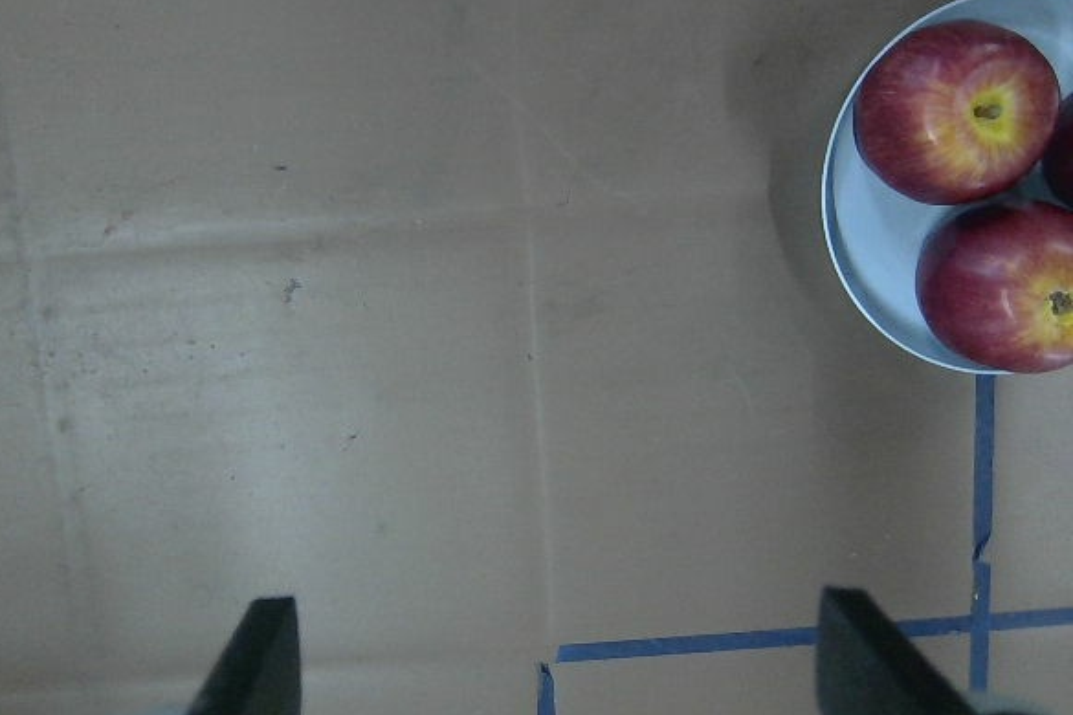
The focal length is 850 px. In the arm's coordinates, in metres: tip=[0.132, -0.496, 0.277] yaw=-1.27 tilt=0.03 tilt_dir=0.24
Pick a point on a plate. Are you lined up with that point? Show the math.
Plate: at (875, 228)
Where the gripper would land: (514, 377)
Offset right in the image: about 0.179 m
Offset up in the image: about 0.071 m
Image right, in the arm's axes = (cos(yaw), sin(yaw)) = (cos(-1.27), sin(-1.27)) = (0.296, -0.955)
Image up, in the arm's axes = (-sin(yaw), cos(yaw)) = (0.955, 0.296)
Move = offset right * image right + offset up * image up = 0.179 * (0.296, -0.955) + 0.071 * (0.955, 0.296) = (0.121, -0.150) m
New position = tip + move = (0.132, -0.496) + (0.121, -0.150) = (0.253, -0.646) m
Length of the move = sqrt(0.121^2 + (-0.150)^2) = 0.193 m
Lined up (within 0.02 m)? 0.193 >= 0.02, so no
